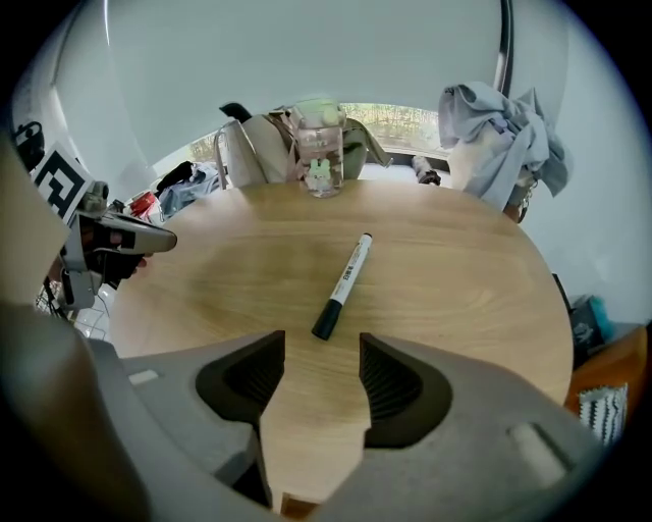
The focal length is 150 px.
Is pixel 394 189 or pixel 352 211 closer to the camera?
pixel 352 211

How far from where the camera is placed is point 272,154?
0.34 meters

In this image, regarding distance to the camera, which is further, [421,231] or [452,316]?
[421,231]

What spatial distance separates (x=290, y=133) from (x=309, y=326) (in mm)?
466

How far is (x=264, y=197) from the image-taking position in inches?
13.08

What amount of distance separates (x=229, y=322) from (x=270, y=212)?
0.21 m

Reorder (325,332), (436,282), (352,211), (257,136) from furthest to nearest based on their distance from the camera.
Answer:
(257,136) → (352,211) → (436,282) → (325,332)

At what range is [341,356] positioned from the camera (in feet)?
0.42

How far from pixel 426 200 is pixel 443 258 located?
0.15m

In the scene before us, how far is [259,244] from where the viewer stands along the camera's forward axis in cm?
23.1

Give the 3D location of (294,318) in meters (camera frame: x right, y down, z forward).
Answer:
(-0.030, 0.066, 0.154)

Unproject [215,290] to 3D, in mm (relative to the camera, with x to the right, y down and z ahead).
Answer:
(-148, 47, 185)

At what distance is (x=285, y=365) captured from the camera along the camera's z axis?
12.5 centimetres

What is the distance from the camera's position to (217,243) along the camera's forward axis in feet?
0.81

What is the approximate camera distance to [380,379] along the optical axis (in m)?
0.07

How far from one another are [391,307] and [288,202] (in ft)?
0.87

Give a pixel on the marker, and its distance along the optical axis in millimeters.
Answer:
(342, 284), 158 millimeters

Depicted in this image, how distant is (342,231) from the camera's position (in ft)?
0.76
